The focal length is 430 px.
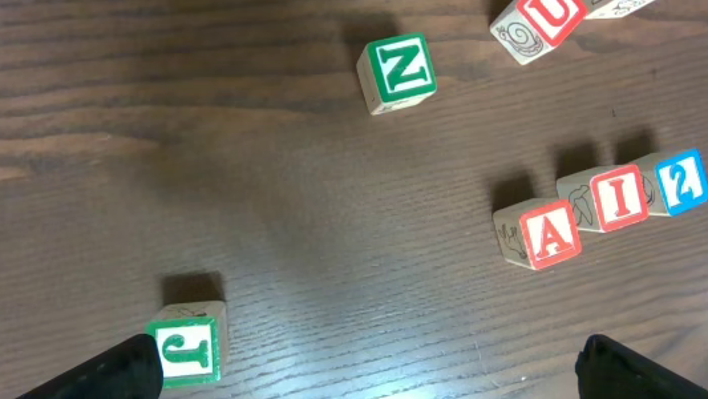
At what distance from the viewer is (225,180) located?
0.724ft

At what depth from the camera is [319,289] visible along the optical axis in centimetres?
22.9

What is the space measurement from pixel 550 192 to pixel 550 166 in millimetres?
15

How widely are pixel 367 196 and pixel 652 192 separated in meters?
0.157

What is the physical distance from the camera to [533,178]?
247 millimetres

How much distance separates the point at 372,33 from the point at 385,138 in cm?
5.6

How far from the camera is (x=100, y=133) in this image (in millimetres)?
212

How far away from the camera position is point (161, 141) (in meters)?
0.216

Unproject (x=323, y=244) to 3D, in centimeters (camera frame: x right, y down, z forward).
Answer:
(-1.6, 2.4, 22.9)

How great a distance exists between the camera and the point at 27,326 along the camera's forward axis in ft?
0.679

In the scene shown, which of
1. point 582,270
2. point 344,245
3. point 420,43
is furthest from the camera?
point 582,270

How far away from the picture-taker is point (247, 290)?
223 mm

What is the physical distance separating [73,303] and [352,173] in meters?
0.151

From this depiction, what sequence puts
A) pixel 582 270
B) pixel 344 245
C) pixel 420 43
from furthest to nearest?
1. pixel 582 270
2. pixel 344 245
3. pixel 420 43

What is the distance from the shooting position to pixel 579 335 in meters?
0.253

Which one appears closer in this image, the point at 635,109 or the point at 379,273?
the point at 379,273

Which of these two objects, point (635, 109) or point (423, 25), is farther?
point (635, 109)

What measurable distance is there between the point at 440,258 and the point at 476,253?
0.071 feet

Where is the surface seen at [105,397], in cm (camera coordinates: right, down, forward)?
(-4.6, 3.6, 7.9)

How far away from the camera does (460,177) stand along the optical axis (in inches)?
9.46

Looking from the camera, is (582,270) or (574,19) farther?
(582,270)

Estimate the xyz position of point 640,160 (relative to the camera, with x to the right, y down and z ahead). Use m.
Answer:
(0.169, -0.023, 0.247)

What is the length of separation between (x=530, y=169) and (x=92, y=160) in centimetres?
23.1
